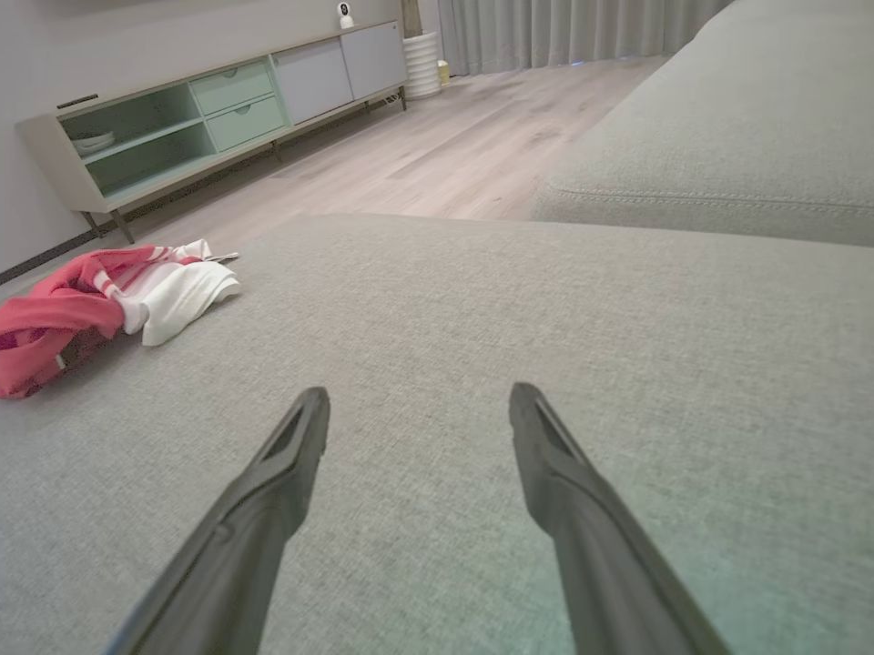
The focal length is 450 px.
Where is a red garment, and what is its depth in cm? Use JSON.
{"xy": [66, 319], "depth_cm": 25.7}
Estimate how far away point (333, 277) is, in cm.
31.4
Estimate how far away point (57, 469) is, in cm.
22.0
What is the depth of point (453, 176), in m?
1.620
